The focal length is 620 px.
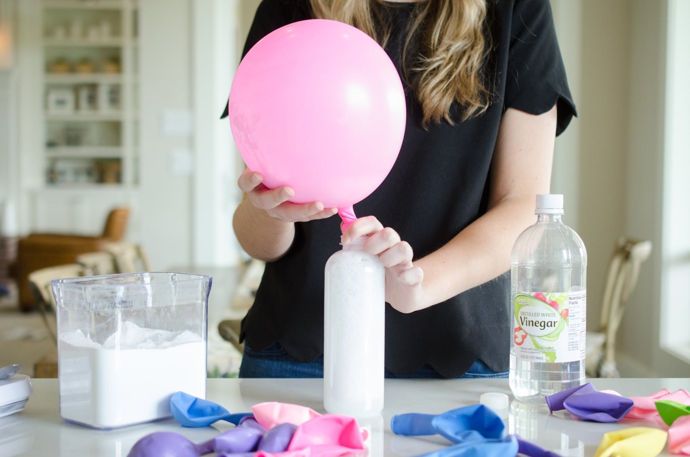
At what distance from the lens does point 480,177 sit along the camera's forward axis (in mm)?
955

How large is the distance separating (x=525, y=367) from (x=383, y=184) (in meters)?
0.37

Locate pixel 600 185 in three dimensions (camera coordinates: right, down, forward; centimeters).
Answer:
(160, -27, 390)

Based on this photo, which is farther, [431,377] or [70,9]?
[70,9]

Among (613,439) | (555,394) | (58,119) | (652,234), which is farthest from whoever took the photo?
(58,119)

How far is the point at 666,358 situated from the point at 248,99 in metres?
3.12

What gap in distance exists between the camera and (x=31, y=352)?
12.6 feet

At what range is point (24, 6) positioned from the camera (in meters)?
5.98

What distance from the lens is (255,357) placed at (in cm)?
100

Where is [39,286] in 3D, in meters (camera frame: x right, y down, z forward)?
(-0.83, 0.16, 1.70)

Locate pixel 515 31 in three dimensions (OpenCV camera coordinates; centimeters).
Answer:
(26, -31, 97)

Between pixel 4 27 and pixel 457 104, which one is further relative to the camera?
pixel 4 27

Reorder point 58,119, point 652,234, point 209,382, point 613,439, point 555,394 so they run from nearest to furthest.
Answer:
1. point 613,439
2. point 555,394
3. point 209,382
4. point 652,234
5. point 58,119

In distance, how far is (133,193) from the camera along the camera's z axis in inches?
217

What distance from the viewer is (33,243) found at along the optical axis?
16.3 ft

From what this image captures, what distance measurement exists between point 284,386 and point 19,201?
238 inches

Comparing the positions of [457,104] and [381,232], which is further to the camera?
[457,104]

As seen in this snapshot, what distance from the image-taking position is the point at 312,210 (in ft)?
2.31

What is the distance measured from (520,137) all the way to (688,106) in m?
2.67

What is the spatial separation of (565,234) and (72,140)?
6.34 m

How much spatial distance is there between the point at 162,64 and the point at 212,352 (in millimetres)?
3236

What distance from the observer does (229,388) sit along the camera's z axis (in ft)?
2.76

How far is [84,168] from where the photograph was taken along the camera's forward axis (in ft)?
20.9
